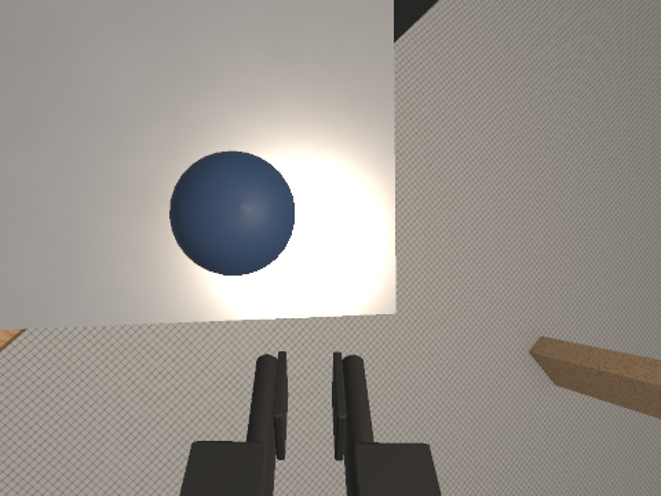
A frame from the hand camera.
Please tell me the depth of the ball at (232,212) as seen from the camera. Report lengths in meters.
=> It's 0.199 m away.
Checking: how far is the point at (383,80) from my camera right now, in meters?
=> I'd estimate 0.305 m.
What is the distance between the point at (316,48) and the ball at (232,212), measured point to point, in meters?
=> It's about 0.149 m.
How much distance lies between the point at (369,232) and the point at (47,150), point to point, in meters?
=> Approximately 0.199 m.
